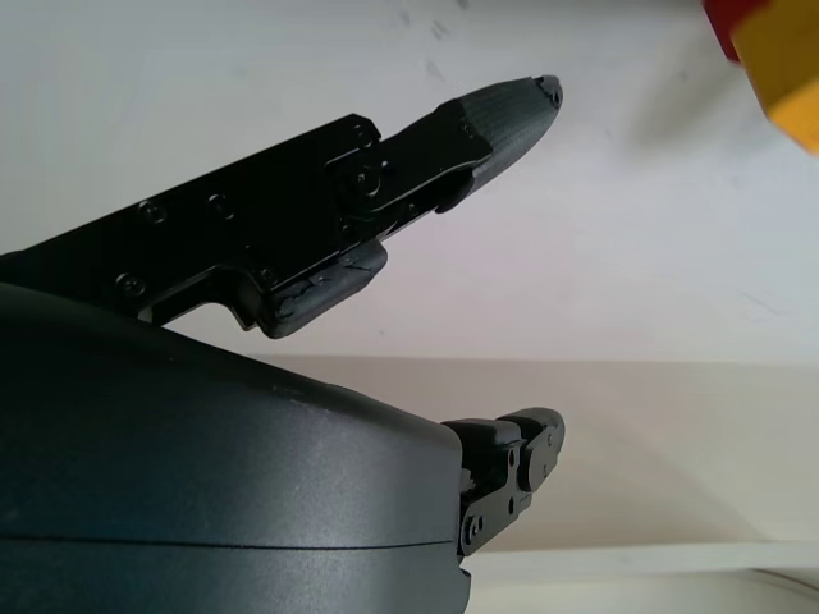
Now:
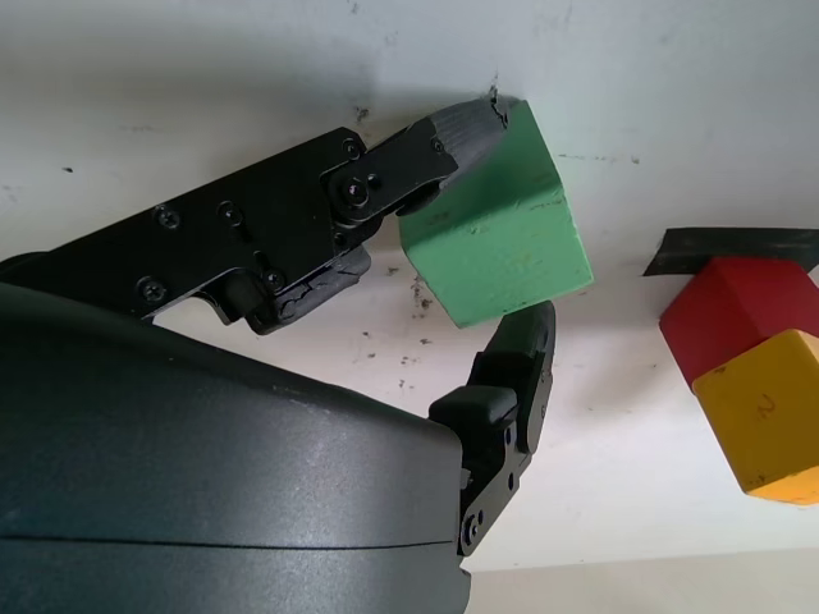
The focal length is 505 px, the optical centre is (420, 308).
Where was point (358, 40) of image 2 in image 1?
out of view
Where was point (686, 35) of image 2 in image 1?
out of view
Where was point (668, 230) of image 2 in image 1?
out of view
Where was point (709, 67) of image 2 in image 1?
out of view
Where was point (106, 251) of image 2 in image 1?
on the gripper
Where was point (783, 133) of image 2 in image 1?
out of view
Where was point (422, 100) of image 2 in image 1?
out of view
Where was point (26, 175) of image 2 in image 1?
out of view
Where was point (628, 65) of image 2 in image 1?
out of view
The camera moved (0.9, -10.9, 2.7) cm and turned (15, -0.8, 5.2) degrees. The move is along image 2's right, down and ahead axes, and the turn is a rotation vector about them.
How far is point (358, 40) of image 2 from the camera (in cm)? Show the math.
Match in image 1: out of view, so can't triangulate
Estimated depth ≈ 14.6 cm
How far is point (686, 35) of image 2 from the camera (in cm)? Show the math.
Match in image 1: out of view, so can't triangulate
Estimated depth ≈ 14.7 cm
